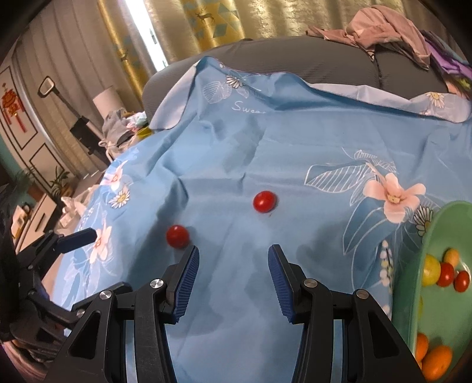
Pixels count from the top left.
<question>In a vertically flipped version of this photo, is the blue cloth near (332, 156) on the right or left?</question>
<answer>right</answer>
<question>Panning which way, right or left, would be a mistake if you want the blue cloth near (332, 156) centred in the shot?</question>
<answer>left</answer>
